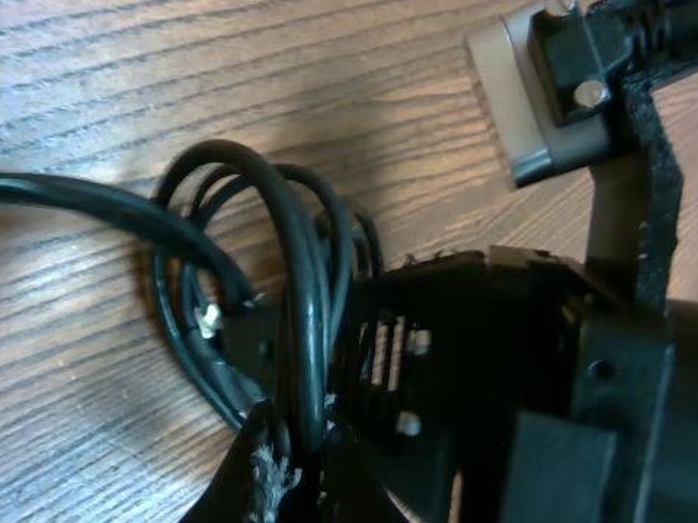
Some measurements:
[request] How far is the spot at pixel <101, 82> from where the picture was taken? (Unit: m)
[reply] Roughly 0.128 metres
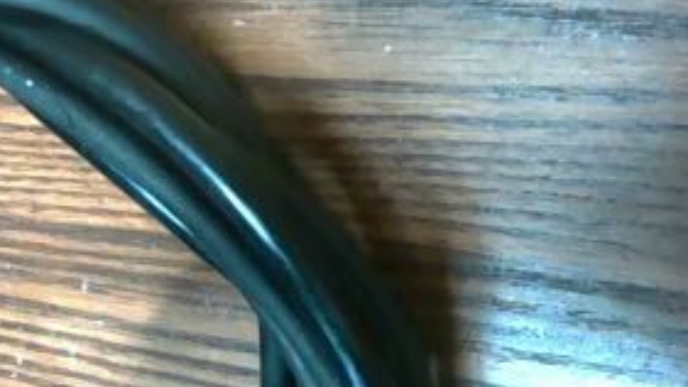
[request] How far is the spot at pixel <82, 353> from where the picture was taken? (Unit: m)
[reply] Roughly 0.126 metres
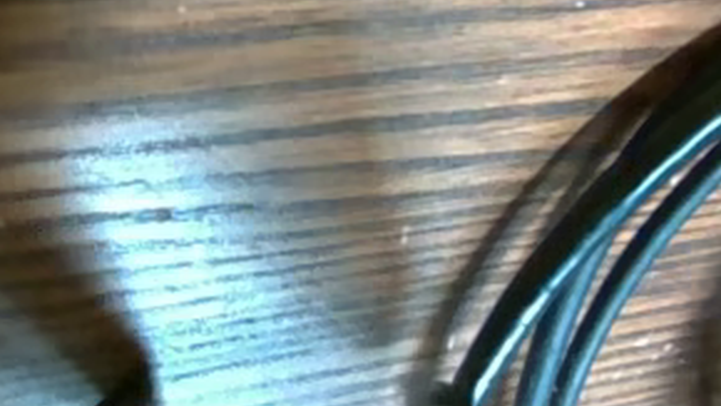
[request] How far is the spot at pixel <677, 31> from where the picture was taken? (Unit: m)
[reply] Roughly 0.085 metres
